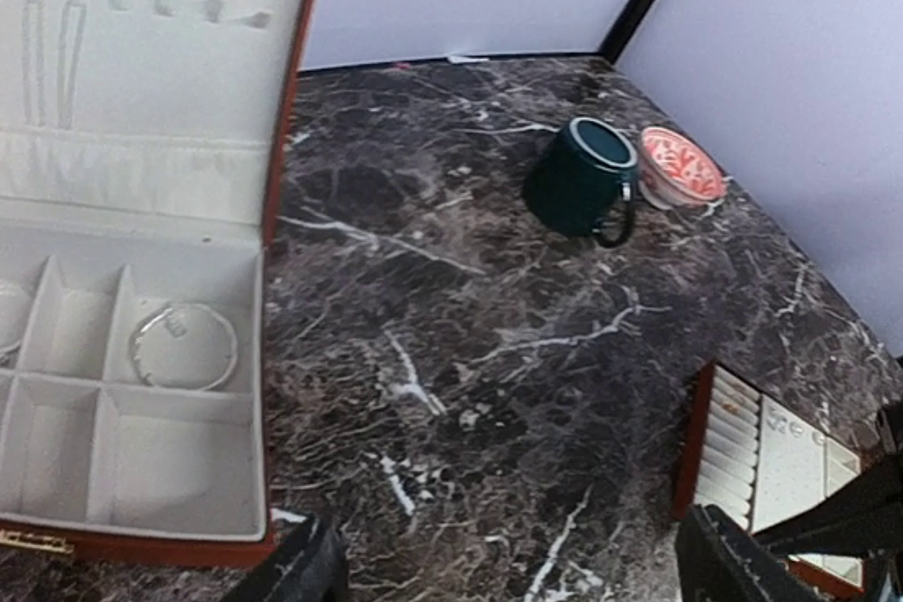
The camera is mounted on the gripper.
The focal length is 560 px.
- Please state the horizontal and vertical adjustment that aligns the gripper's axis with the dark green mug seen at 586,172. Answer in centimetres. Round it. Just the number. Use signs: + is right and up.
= 7, -5
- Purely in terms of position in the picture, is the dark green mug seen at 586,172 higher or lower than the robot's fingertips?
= higher
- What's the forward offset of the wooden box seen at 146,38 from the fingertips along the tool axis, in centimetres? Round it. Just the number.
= 19
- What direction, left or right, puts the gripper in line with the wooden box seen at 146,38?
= left
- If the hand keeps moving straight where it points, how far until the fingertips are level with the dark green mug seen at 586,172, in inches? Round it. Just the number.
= 16
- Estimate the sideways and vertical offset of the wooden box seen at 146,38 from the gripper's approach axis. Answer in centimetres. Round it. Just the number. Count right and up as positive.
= -19, 9
